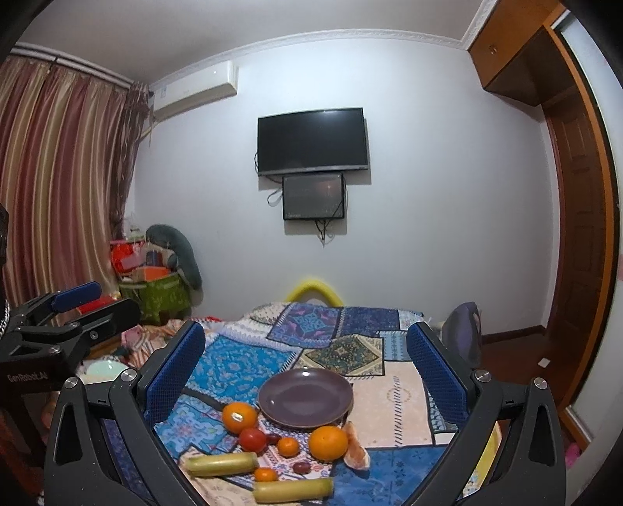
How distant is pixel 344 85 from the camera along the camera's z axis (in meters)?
1.376

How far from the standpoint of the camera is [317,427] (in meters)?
0.358

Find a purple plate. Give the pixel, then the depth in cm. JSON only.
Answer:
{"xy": [305, 397], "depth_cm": 44.8}

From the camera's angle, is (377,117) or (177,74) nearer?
(377,117)

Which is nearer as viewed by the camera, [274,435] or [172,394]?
[172,394]

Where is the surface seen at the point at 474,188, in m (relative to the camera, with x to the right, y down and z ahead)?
(1.169, -0.478, 1.307)

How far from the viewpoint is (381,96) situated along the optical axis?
1.341 meters

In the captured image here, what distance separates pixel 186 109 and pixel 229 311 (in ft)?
5.857

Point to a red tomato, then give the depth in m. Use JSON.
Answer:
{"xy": [253, 440], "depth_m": 0.295}

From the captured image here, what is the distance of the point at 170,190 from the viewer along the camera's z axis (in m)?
1.747

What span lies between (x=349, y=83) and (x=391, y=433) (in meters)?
1.883

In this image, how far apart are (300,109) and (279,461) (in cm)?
180.9

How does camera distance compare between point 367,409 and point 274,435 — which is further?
point 367,409

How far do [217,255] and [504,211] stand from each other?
7.101 feet

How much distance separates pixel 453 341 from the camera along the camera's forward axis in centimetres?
125.4

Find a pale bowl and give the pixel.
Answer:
(104, 368)

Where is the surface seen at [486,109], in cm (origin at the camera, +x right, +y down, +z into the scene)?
(138.7, -113.5, 117.3)

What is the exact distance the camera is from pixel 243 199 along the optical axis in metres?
1.635

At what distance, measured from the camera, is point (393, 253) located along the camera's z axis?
1.489 m

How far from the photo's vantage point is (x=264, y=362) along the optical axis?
591 millimetres
